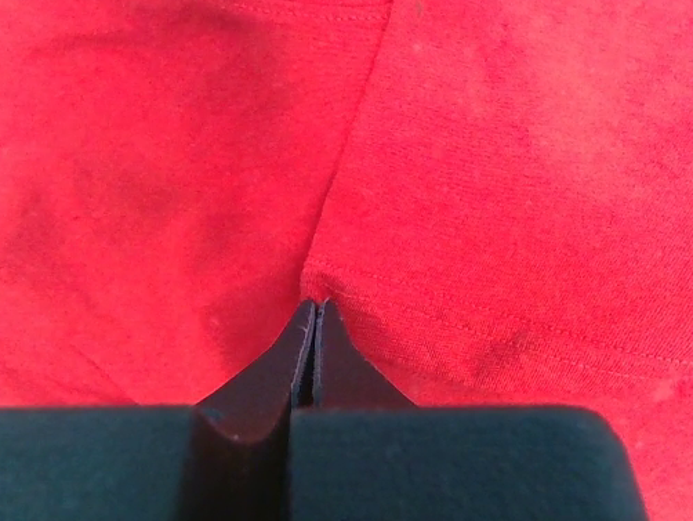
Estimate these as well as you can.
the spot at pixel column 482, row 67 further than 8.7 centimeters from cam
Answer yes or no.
yes
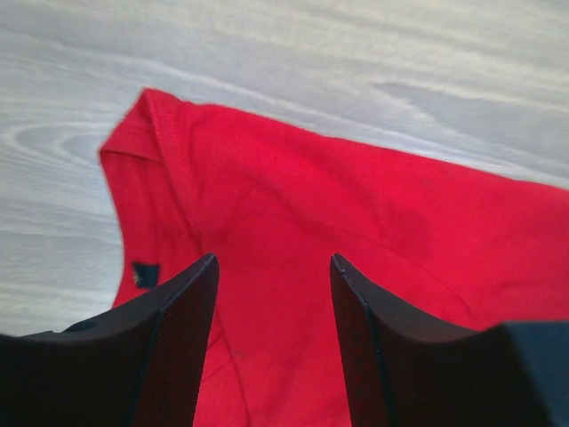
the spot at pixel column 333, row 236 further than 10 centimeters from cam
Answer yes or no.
yes
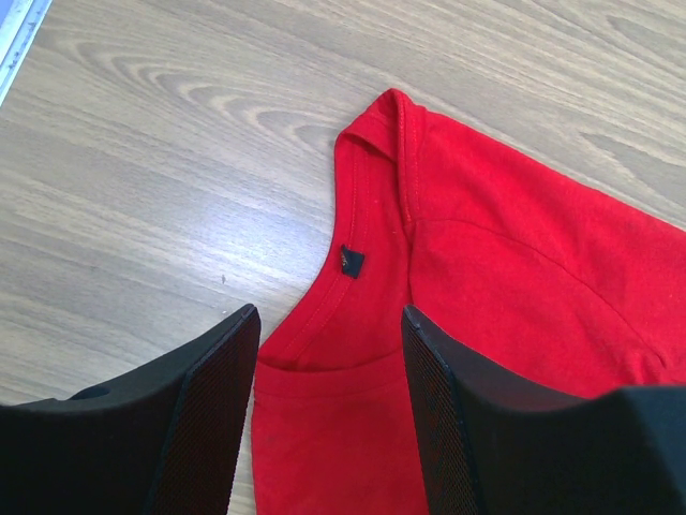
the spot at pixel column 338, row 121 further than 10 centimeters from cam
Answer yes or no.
yes
